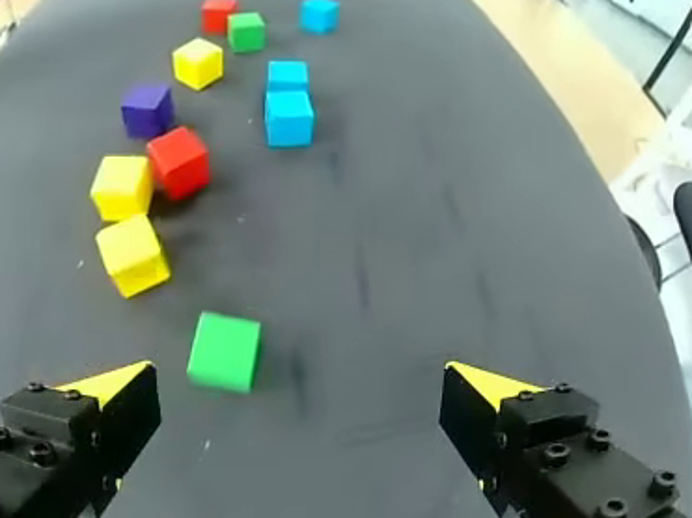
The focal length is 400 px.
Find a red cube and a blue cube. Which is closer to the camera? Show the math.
Red cube: at (176, 151), depth: about 23.4 cm
Blue cube: at (288, 109), depth: about 26.7 cm
Comparison: 23.4 < 26.7
Closer: red cube
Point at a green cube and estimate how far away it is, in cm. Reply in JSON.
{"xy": [224, 341], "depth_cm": 17.5}
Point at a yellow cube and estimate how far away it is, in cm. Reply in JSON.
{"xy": [129, 248], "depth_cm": 19.3}
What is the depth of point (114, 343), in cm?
19.4
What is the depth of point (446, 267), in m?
0.249
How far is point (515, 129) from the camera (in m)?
0.346
